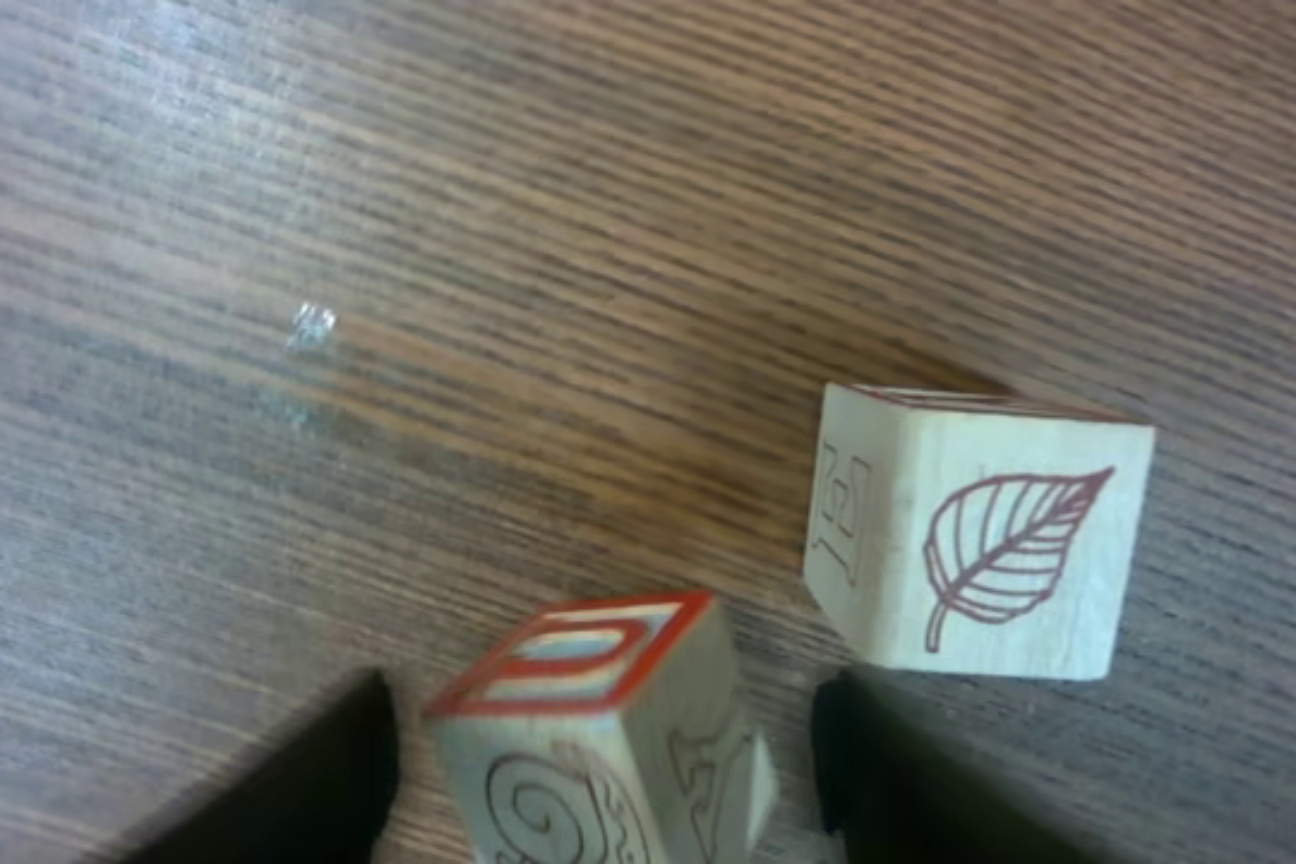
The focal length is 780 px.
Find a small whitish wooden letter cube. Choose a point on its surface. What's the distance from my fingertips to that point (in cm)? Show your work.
Where the fingertips would meet: at (609, 709), depth ≈ 9.5 cm
Small whitish wooden letter cube: at (980, 488), depth ≈ 8.5 cm
Forward = object depth − fingertip depth = 8.5 − 9.5 = -1.0 cm
Right of the fingertips ≈ 4.1 cm
Down from the fingertips ≈ -2.8 cm
Straight-line distance = √(forward² + right² + down²) = √((-1.0)² + 4.1² + (-2.8)²) = 5.1 cm
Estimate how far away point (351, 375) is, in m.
0.115
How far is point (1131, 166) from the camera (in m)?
0.111
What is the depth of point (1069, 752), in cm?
12.5
